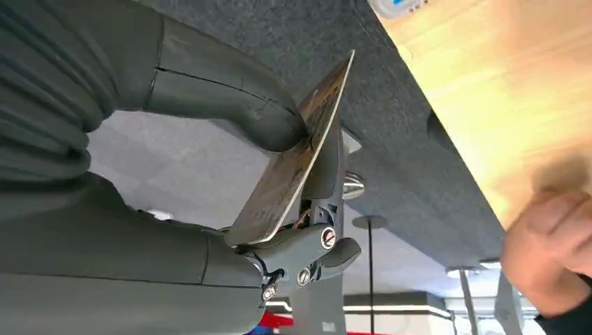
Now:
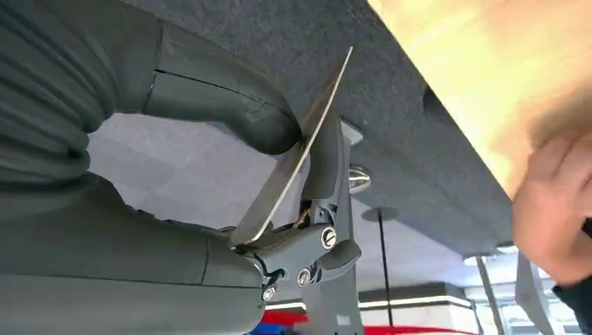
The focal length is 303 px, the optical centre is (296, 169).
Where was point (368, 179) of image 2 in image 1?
[362, 187]
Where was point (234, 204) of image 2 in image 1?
[227, 201]
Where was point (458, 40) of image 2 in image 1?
[477, 93]
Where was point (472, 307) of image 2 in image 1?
[451, 318]
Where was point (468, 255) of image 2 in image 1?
[451, 268]
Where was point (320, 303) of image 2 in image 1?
[307, 305]
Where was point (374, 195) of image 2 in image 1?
[366, 202]
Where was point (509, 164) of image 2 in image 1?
[507, 201]
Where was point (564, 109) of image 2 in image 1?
[566, 160]
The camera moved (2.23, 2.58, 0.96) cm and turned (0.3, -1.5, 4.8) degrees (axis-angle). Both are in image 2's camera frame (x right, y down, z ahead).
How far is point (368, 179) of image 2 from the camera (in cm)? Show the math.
In image 1: (362, 187)
Lens distortion: small
Corrected for the turn = (362, 187) rotated by (-0.3, 1.5, -4.8) degrees = (372, 183)
Shift in x = 372 - 368 = 4 px, too small to triangulate
Depth by eye: about 184.0 cm
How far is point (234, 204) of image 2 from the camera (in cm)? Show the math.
In image 1: (227, 201)
Lens distortion: small
Corrected for the turn = (227, 201) rotated by (-0.3, 1.5, -4.8) degrees = (238, 208)
Shift in x = 238 - 234 = 4 px, too small to triangulate
Depth by eye: about 229.8 cm
